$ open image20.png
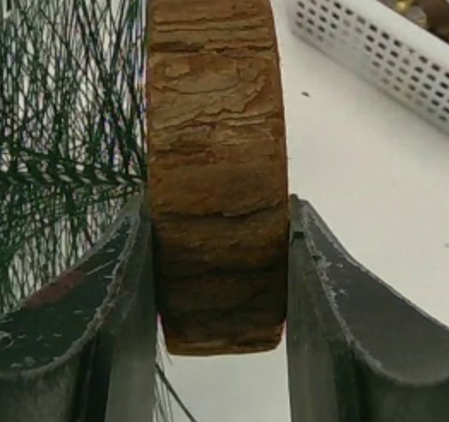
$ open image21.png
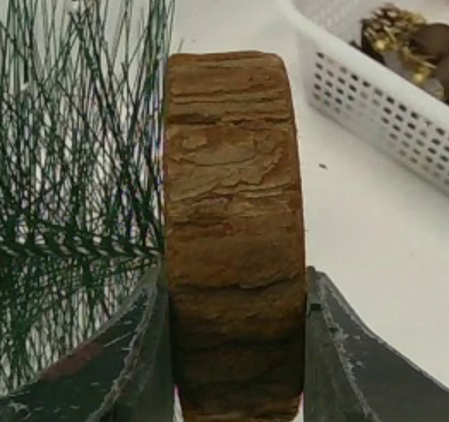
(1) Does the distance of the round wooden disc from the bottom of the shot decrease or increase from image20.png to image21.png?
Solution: decrease
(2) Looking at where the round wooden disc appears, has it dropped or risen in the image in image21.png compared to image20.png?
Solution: dropped
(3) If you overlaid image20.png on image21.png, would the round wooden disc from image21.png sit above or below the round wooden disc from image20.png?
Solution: below
